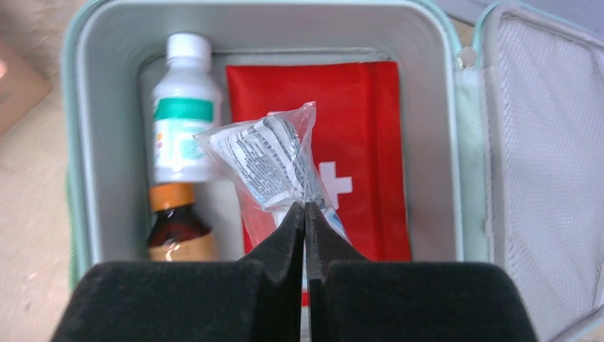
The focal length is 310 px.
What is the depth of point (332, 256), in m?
0.083
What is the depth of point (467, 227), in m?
0.197
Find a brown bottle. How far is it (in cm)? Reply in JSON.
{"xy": [181, 239], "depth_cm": 20.1}
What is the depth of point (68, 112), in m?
0.159
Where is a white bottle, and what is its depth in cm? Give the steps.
Position in the image: (187, 95)
Opposite edges: (187, 33), (187, 182)
Apparent span = 182 - 33 = 149 px
Physical span ≈ 9.8 cm
Depth = focal length * physical span / apparent span = 310 * 9.8 / 149 = 20.4 cm
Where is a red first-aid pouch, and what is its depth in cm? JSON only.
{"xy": [353, 89], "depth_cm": 24.1}
